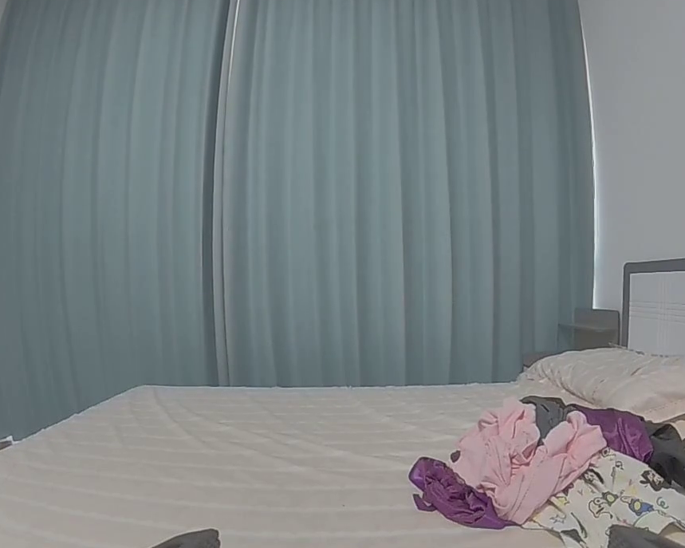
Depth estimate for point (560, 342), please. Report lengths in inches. It's about 70.4 in away.
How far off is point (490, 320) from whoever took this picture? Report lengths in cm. About 177.3 cm.
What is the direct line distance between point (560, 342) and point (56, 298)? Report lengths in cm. That's roughly 254.7 cm.
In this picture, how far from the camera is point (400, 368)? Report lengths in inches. I'd estimate 70.4 in.
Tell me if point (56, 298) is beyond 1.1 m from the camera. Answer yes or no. Yes.
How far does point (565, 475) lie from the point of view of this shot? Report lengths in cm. 55.3 cm, roughly.
